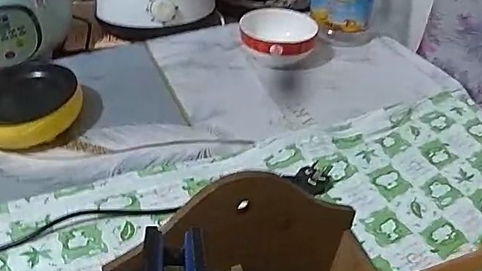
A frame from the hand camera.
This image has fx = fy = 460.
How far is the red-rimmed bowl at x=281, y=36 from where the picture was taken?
~65.6 cm

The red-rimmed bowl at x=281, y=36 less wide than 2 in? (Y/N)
N

